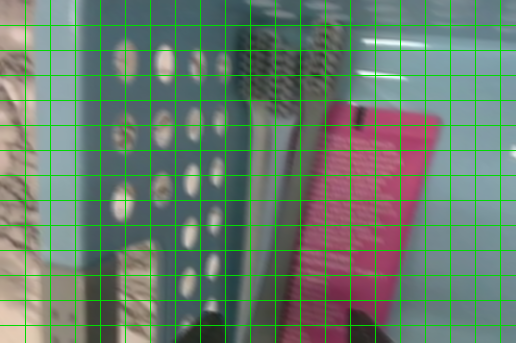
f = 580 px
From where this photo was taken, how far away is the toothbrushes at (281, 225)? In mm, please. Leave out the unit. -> 173
